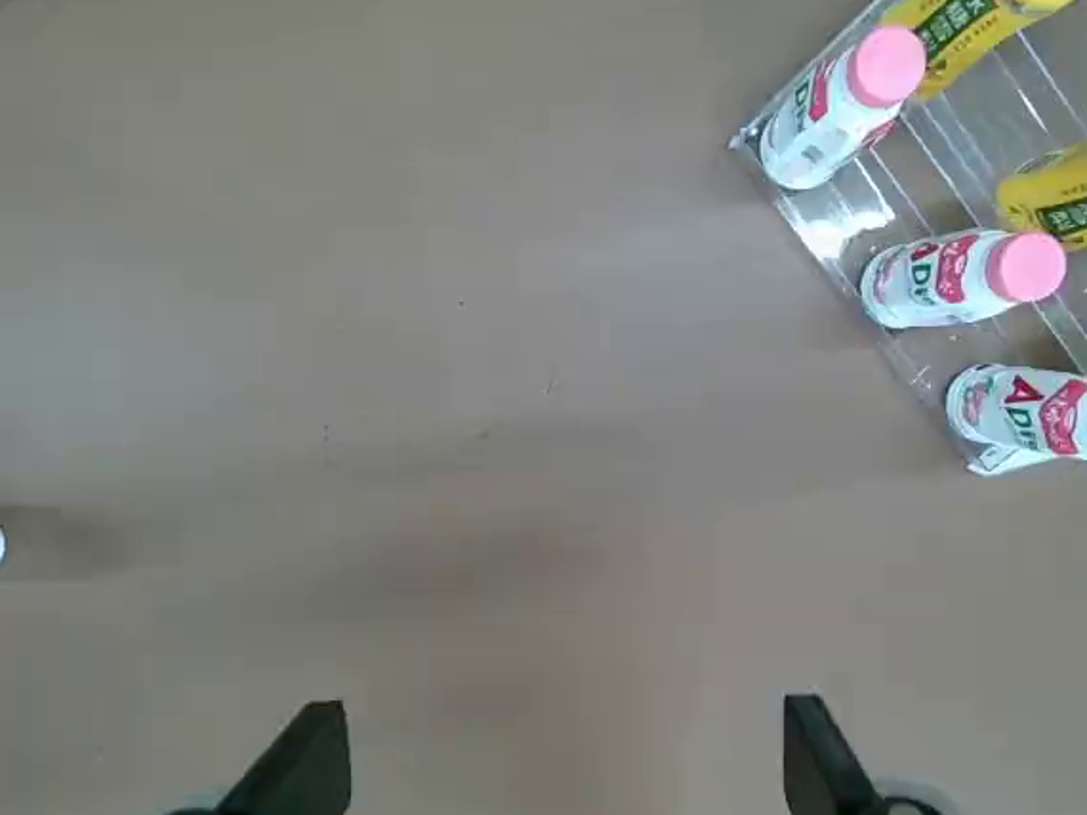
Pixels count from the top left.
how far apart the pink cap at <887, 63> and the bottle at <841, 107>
approximately 3.6 centimetres
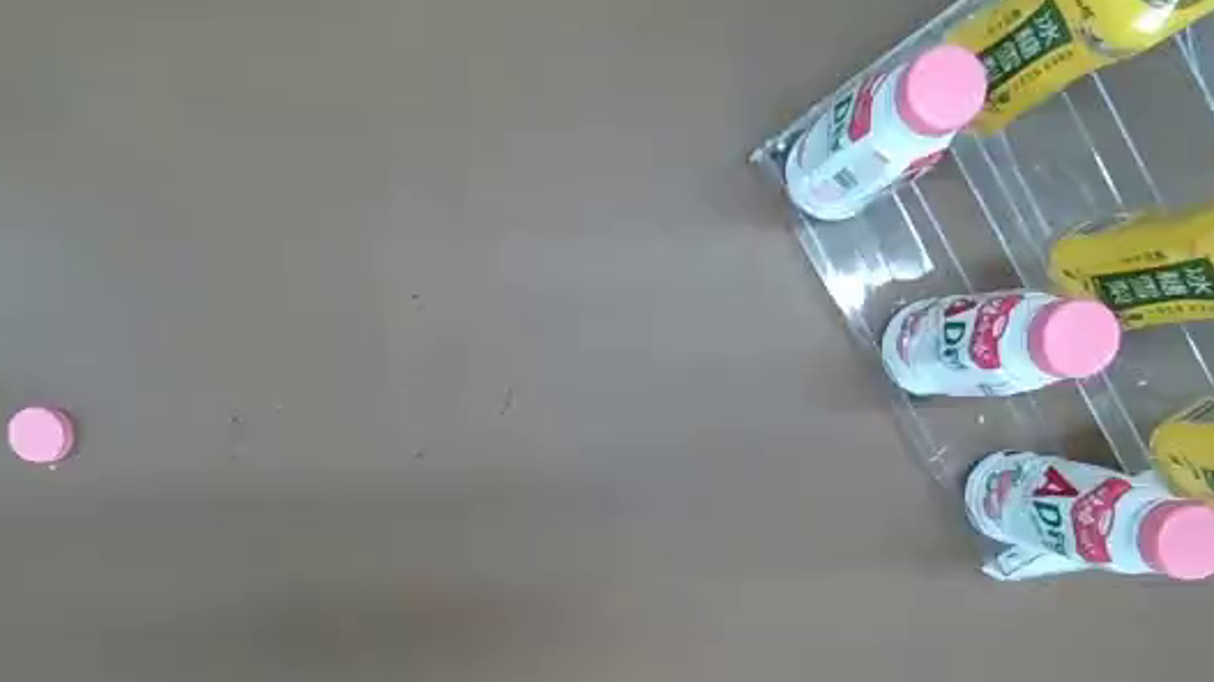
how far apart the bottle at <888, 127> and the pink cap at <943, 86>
approximately 3.5 centimetres
